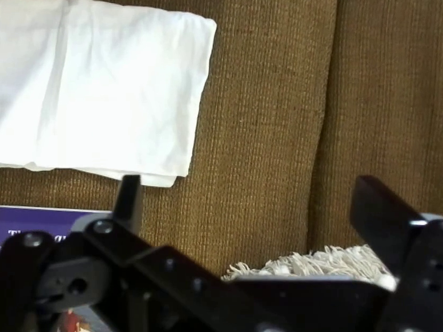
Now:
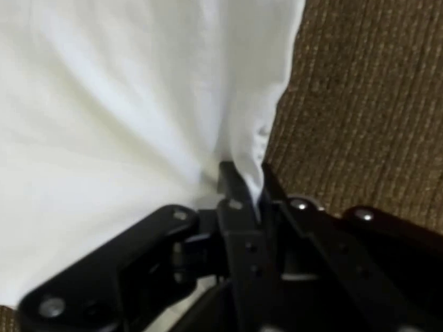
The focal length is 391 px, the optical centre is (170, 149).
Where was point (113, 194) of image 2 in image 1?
[145, 122]
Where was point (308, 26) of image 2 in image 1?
[217, 54]
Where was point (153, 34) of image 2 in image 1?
[159, 58]
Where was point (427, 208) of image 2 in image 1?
[258, 123]
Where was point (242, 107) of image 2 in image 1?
[195, 88]
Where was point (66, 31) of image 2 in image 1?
[121, 55]
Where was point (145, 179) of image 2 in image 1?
[157, 116]
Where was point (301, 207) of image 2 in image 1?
on the gripper
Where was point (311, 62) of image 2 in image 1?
[218, 68]
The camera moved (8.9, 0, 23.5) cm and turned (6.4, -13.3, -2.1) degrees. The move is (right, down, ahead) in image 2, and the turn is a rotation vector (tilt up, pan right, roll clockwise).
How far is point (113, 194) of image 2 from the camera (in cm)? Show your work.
Same point in image 1: (145, 122)
Lens distortion: small
With the camera's turn undone = (145, 122) rotated by (-6.4, 13.3, 2.1) degrees = (237, 167)
Parallax in x = 237 − 113 = 124 px
Pixels from centre = 237 − 170 = 67 px
Depth = (focal length × move right − pixels from centre × move ahead) / parallax = (391 × 8.9 − 67 × 23.5) / 124 = (3479.9 − 1574.5) / 124 = 1905.4 / 124 = 15.4 cm
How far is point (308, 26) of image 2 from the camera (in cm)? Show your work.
Same point in image 1: (217, 54)
Lens distortion: small
With the camera's turn undone = (217, 54) rotated by (-6.4, 13.3, 2.1) degrees = (314, 99)
Parallax in y = 99 − 26 = 73 px
Pixels from centre = 99 − 149 = -50 px
Depth = (focal length × move down − pixels from centre × move ahead) / parallax = (391 × 0 − (-50) × 23.5) / 73 = (0 − (-1175)) / 73 = 1175 / 73 = 16.1 cm
